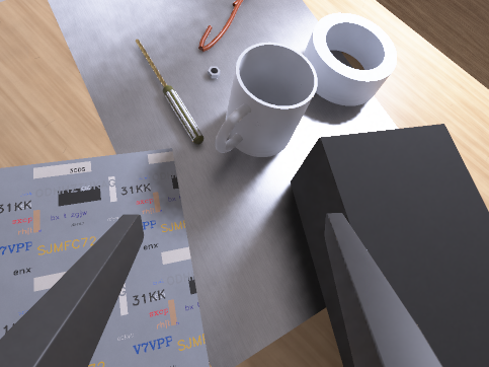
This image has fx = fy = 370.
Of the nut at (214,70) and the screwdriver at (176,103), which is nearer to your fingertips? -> The answer is the screwdriver.
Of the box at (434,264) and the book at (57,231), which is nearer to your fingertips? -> The answer is the box.
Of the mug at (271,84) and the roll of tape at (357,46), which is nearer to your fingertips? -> The answer is the mug.
